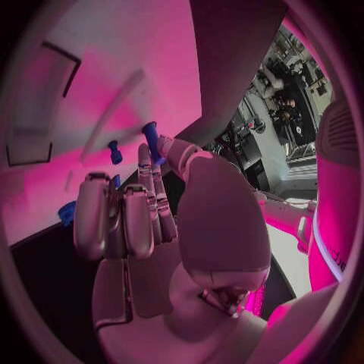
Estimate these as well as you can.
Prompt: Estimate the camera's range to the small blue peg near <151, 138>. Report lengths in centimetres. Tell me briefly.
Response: The depth of the small blue peg near <151, 138> is 11.6 centimetres.

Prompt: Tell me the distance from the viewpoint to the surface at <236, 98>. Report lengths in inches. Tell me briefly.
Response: The camera is separated from the surface at <236, 98> by 8.2 inches.

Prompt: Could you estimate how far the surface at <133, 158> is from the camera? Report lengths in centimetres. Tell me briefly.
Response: From the lens, the surface at <133, 158> is about 17.7 centimetres away.

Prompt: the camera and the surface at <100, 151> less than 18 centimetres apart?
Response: Yes.

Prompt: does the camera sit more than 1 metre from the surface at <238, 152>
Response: No.

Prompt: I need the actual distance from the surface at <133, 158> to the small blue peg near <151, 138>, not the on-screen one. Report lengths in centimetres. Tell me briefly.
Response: The distance from the surface at <133, 158> to the small blue peg near <151, 138> is 8.0 centimetres.

